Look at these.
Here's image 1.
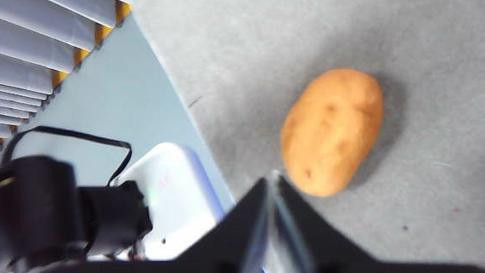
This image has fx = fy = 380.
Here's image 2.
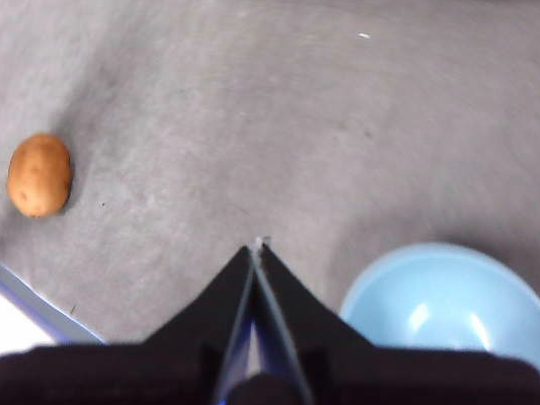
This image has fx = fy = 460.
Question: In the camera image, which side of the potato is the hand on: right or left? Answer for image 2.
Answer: Right.

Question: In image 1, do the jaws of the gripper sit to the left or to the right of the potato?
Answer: Left.

